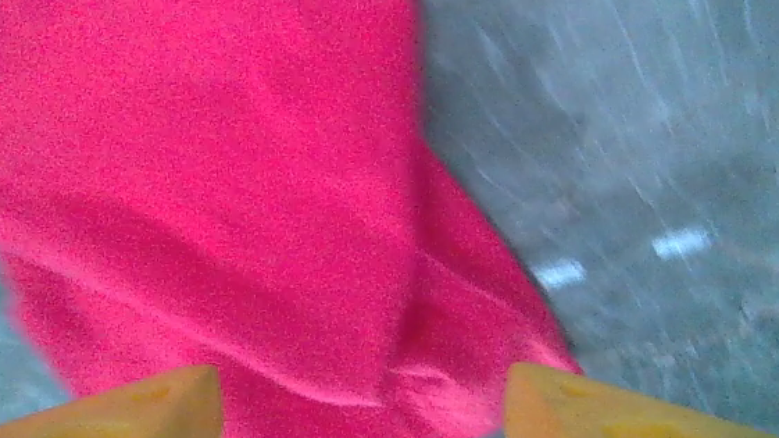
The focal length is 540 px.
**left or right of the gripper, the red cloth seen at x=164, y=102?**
left

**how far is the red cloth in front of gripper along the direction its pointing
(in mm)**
90 mm

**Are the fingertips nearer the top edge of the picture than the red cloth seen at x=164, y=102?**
no

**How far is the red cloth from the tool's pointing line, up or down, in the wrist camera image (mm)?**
23 mm up

